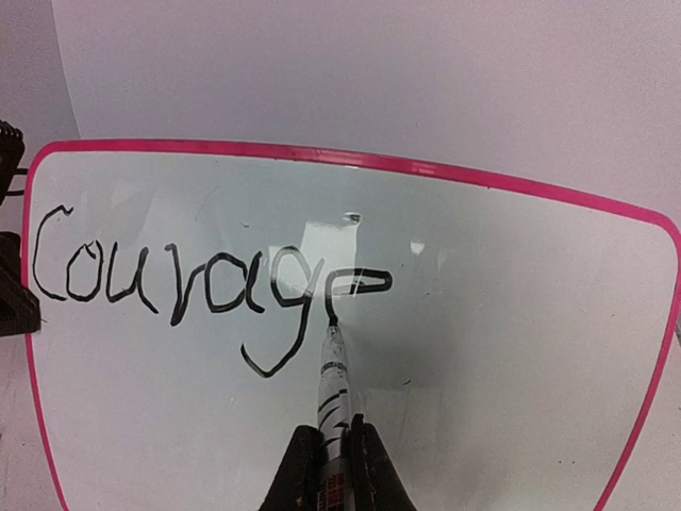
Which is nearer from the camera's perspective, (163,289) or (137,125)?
(163,289)

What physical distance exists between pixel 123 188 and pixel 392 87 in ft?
1.190

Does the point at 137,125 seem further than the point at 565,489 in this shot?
Yes

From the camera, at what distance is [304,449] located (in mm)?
72

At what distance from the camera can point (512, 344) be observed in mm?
131

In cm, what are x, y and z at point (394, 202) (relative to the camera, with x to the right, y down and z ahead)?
(2.2, -1.9, 13.0)

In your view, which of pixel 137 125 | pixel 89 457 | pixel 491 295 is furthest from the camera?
pixel 137 125

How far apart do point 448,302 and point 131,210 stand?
133 mm

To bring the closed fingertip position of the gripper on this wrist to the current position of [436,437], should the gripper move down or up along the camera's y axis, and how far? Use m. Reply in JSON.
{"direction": "down", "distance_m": 0.026}

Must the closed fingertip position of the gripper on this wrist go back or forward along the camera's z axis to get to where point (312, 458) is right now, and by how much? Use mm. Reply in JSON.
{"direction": "back", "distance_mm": 23}

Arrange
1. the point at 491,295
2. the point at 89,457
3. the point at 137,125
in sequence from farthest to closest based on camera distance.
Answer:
the point at 137,125 → the point at 89,457 → the point at 491,295

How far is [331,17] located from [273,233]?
0.367 metres

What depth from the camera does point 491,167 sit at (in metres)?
0.431

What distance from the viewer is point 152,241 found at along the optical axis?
0.138m

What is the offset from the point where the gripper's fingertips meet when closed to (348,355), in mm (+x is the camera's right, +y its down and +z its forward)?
(4, -13, 44)

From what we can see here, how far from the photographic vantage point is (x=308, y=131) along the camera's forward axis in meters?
0.484

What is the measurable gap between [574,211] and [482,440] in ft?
0.340

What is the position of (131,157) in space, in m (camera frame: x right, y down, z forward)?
(-0.084, -0.042, 0.135)

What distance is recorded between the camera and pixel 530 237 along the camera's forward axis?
0.126 meters

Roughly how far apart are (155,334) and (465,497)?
0.533ft

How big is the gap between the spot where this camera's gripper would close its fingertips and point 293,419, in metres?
0.054

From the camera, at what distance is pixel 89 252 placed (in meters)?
0.140

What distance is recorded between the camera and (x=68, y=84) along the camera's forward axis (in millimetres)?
559

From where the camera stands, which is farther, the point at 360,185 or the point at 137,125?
the point at 137,125

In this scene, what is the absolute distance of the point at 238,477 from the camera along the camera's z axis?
14.7 centimetres

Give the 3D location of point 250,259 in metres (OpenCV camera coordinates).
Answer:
(-0.031, 0.001, 0.137)

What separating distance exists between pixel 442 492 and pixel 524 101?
1.328ft
